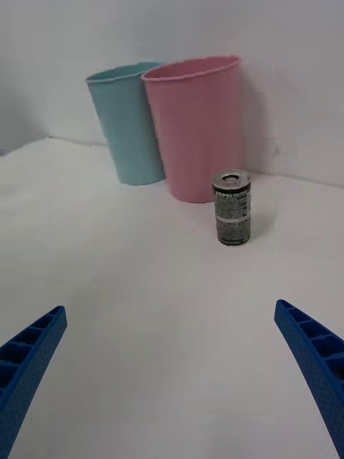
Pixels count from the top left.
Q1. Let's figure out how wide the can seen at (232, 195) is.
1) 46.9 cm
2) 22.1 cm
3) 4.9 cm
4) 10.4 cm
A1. 3) 4.9 cm

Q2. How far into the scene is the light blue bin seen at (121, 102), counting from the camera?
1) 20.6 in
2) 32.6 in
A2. 1) 20.6 in

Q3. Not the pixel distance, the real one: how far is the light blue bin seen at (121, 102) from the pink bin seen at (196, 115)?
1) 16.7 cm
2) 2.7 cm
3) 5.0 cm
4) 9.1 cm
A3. 1) 16.7 cm

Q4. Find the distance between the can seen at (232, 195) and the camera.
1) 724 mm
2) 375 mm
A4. 2) 375 mm

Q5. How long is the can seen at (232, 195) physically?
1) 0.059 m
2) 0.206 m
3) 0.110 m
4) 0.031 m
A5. 3) 0.110 m

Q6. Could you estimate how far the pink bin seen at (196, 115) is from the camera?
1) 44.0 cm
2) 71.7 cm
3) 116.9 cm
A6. 1) 44.0 cm

